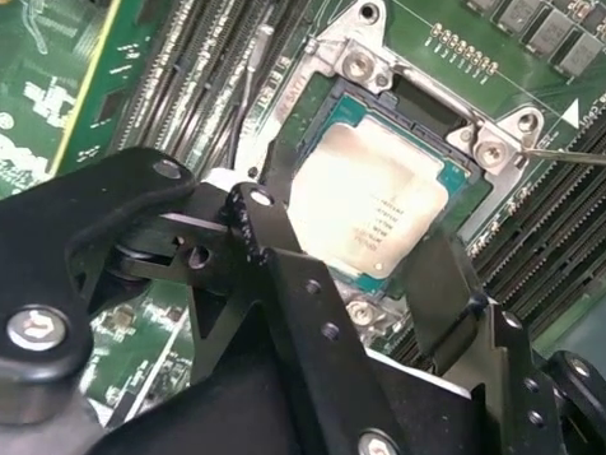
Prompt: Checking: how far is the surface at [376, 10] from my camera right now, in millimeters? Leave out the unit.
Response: 141

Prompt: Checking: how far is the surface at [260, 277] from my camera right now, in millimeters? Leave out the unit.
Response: 90

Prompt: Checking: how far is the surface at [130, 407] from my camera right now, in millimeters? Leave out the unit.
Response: 220

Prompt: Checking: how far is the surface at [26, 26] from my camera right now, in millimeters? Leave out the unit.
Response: 155

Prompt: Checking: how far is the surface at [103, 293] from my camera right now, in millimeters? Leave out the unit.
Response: 95

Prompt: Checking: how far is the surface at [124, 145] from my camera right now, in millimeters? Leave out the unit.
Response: 165

